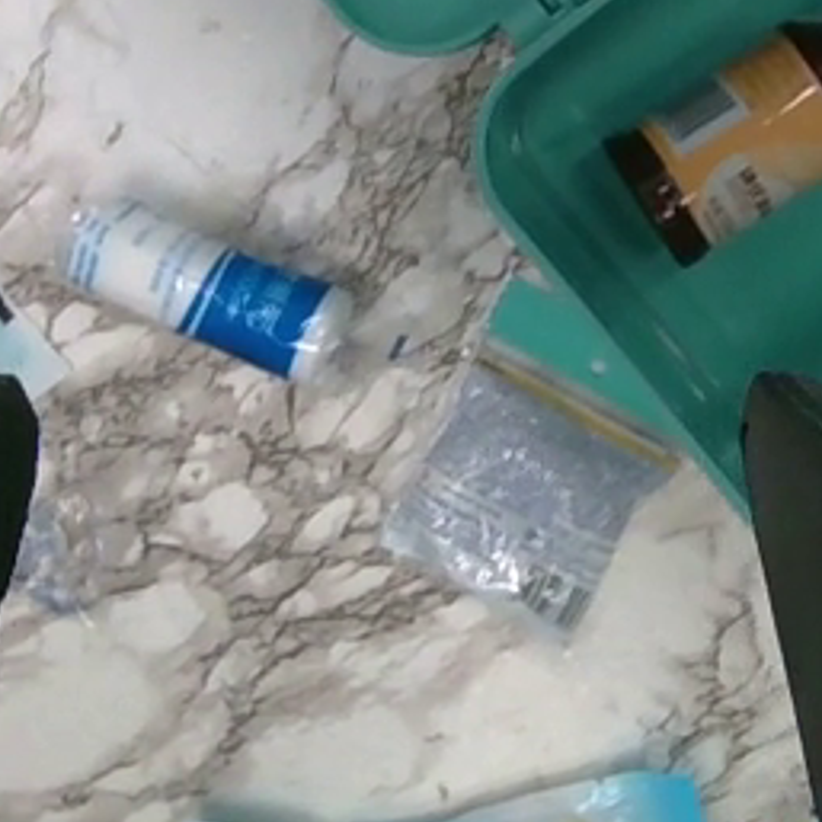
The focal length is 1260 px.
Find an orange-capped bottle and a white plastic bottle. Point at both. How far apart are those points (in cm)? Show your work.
Orange-capped bottle: at (798, 110), depth ≈ 33.2 cm
White plastic bottle: at (279, 318), depth ≈ 36.2 cm
Difference in the image plane ≈ 15.2 cm
Depth difference = 36.2 - 33.2 = 3.0 cm
Straight-line distance = sqrt(difference in the image plane^2 + depth difference^2) = sqrt(15.2^2 + 3.0^2) = 15.5 cm
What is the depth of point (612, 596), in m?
0.41
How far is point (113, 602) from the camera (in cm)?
41.9
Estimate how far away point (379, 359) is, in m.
0.40
